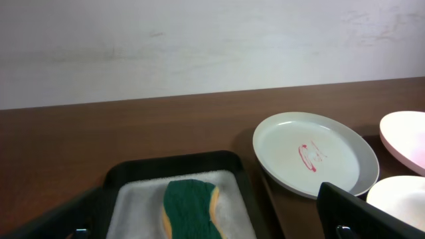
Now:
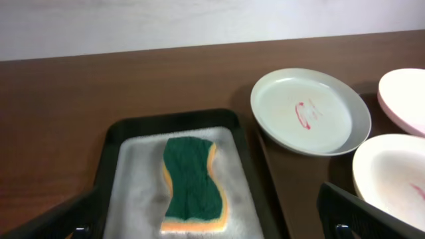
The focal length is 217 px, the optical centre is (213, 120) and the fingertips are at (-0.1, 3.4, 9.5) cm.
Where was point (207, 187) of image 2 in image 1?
[210, 234]
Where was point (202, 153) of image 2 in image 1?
[205, 197]
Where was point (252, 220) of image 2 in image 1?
out of view
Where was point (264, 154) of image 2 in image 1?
[270, 199]
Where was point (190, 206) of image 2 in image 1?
out of view
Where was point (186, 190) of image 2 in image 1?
[187, 238]
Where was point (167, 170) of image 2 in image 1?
[167, 216]
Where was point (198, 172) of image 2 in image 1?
[200, 218]
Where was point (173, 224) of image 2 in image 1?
out of view
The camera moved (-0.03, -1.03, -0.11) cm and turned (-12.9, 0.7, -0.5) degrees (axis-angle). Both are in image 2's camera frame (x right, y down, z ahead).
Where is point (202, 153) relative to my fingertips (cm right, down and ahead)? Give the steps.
Same point in image 1: (205, 197)
Lens distortion: small
Corrected for the turn = (205, 197) rotated by (12.9, -0.7, 0.5) degrees = (202, 145)
Disparity in y = 145 − 153 = -8 px, too small to triangulate
Estimated depth ≈ 28.3 cm
Right of the camera = (x − centre x) × depth ÷ focal length = (202 − 213) × 28.3 ÷ 217 = -1.4 cm
Down from the camera = (y − centre y) × depth ÷ focal length = (153 − 120) × 28.3 ÷ 217 = 4.3 cm
Offset = (right, down, depth) − fingertips = (-1.4, 4.3, 28.3) − (-0.1, 3.4, 9.5) = (-1.3, 0.9, 18.8) cm
Between the fingers? no
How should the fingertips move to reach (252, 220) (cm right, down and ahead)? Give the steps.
Same point in image 1: out of view, so can't triangulate
Estimated depth ≈ 24.7 cm
Right of the camera = (x − centre x) × depth ÷ focal length = (252 − 213) × 24.7 ÷ 217 = 4.4 cm
Down from the camera = (y − centre y) × depth ÷ focal length = (220 − 120) × 24.7 ÷ 217 = 11.4 cm
Offset = (right, down, depth) − fingertips = (4.4, 11.4, 24.7) − (-0.1, 3.4, 9.5) = (4.5, 8.0, 15.2) cm
Between the fingers? no
